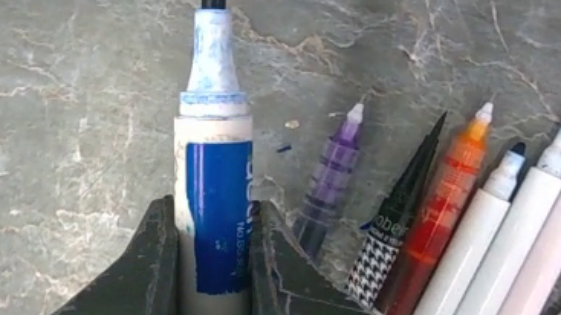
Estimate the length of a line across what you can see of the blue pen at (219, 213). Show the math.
Physical size ≈ 1.3 cm
Endpoints: (176, 213), (249, 213)
Apparent size = 249 − 176 = 73 px
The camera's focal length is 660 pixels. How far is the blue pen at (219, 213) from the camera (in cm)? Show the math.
Depth = focal length × physical size ÷ apparent size = 660 × 1.3 ÷ 73 = 11.8 cm
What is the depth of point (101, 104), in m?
0.198
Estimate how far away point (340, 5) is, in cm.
18.2
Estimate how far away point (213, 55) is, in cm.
11.9
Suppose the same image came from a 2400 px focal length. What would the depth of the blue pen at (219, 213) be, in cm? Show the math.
Depth = focal length × physical size ÷ apparent size = 2400 × 1.3 ÷ 73 = 42.7 cm
